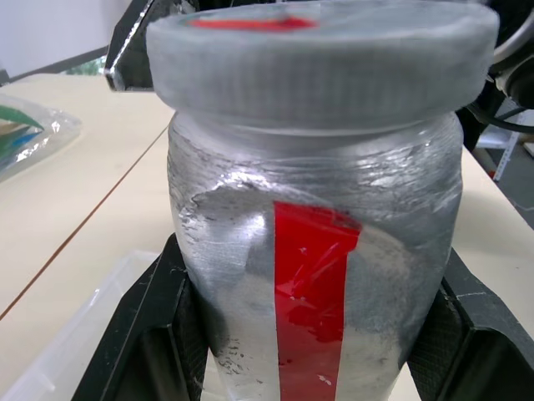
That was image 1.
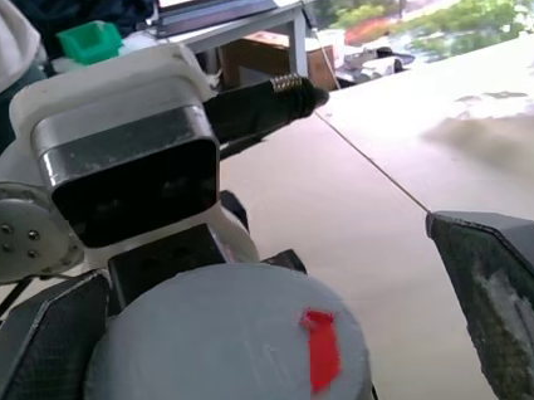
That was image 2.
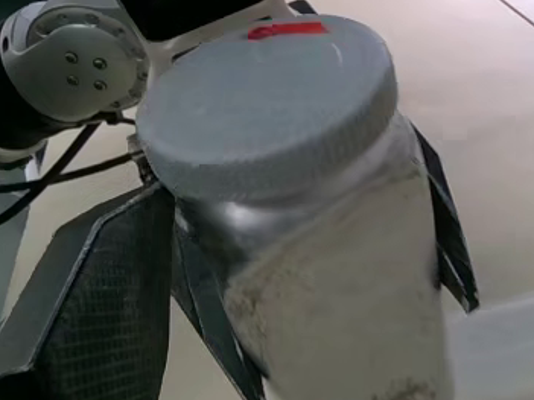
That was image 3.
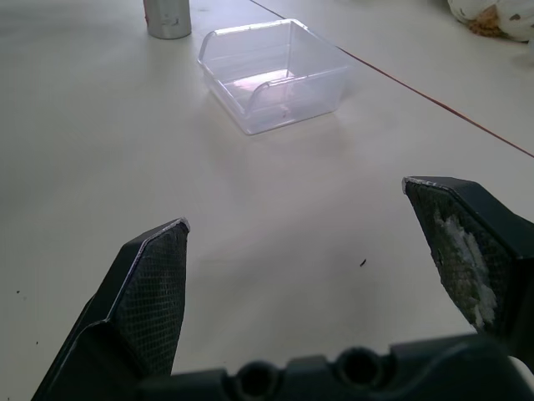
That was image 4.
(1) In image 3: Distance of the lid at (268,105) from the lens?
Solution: About 0.092 meters.
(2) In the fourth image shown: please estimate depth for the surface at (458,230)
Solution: Close to 0.071 meters.
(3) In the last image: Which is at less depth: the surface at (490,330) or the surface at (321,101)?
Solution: The surface at (490,330) is in front.
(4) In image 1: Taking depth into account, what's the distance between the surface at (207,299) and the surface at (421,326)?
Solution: Around 0.044 meters, point to point.
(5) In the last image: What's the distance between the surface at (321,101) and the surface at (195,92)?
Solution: 0.096 meters or so.
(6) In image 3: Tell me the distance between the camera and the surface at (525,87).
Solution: I'd estimate 0.363 meters.
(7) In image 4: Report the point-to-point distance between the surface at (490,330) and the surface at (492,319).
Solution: It comes to 0.003 meters.
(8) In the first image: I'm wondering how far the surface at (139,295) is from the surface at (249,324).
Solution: They're about 0.022 meters apart.
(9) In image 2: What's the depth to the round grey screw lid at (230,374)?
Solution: Somewhere near 0.081 meters.
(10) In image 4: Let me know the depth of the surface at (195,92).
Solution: It's about 0.250 meters away.
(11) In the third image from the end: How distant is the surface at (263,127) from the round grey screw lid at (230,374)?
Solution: It's about 0.108 meters.
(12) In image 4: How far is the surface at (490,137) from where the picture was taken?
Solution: Around 0.231 meters.
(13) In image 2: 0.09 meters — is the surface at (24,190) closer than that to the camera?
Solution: No
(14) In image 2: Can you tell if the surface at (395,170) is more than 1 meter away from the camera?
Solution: No
